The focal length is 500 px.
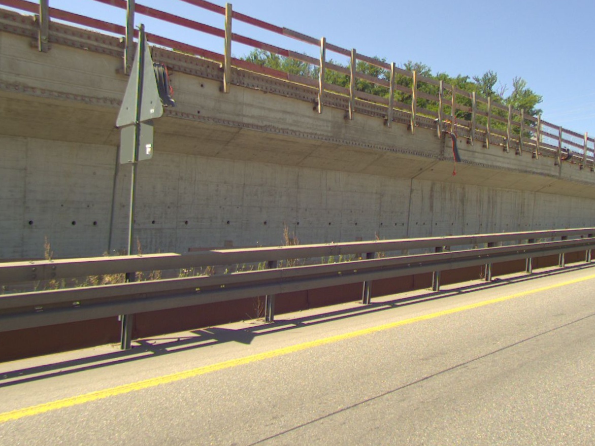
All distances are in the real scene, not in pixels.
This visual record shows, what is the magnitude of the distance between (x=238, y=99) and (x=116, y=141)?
258 centimetres

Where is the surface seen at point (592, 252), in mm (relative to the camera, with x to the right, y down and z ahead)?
(9401, 883, 16522)

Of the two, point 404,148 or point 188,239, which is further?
point 404,148

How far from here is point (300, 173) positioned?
42.9 ft

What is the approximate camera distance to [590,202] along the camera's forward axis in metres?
28.8

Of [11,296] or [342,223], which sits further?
[342,223]

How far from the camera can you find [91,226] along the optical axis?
944cm

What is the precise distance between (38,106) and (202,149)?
3566 mm

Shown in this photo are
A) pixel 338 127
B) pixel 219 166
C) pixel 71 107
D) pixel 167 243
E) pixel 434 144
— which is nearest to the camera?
pixel 71 107

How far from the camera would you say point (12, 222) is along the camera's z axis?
28.0 ft

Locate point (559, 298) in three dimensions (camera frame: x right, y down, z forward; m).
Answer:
(4.27, 1.18, 8.46)

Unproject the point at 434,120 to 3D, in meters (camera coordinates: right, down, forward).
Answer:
(4.16, -3.00, 15.35)

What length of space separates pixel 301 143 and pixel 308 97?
3.41 feet

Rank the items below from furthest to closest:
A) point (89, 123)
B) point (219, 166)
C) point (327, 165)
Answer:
point (327, 165) > point (219, 166) > point (89, 123)

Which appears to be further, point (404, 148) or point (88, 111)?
point (404, 148)

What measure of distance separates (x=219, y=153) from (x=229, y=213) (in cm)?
136

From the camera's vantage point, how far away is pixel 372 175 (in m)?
15.1

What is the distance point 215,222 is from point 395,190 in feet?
22.2

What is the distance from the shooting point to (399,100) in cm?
1391

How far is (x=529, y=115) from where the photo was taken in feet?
64.4

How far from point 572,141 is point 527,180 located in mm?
3717

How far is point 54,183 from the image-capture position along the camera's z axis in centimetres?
893

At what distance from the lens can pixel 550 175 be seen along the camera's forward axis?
21797mm
